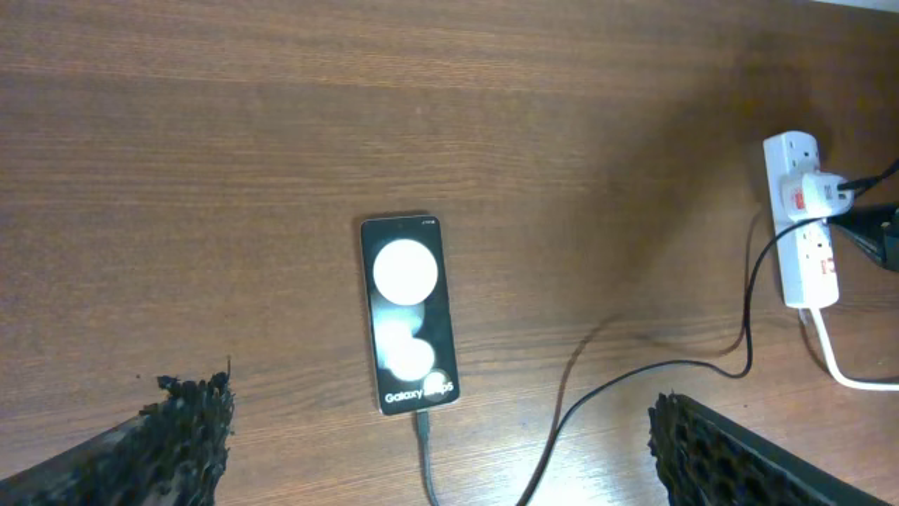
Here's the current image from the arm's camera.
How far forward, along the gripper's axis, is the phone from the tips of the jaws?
10.1 inches more.
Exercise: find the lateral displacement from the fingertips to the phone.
Estimate: 1.3 inches to the left.
